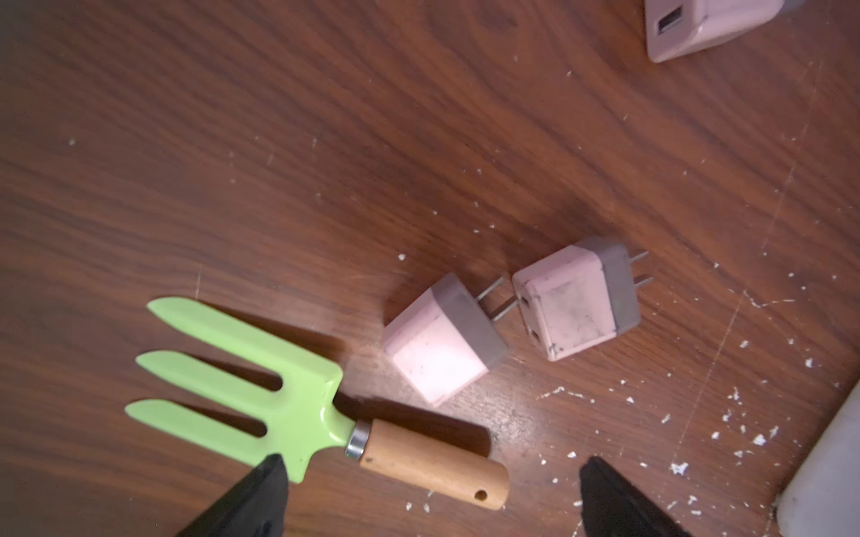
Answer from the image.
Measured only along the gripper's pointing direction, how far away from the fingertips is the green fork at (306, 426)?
1.5 inches

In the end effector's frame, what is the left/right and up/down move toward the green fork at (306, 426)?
Left 2.4 inches, then down 1.4 inches

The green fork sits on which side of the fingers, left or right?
Left

